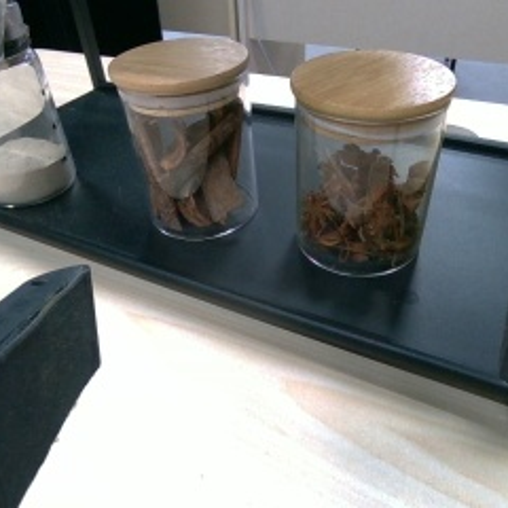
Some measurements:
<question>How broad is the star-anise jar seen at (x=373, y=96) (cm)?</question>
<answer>6.0</answer>
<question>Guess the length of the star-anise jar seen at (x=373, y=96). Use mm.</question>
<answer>103</answer>
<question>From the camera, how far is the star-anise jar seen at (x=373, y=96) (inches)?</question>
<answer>7.0</answer>
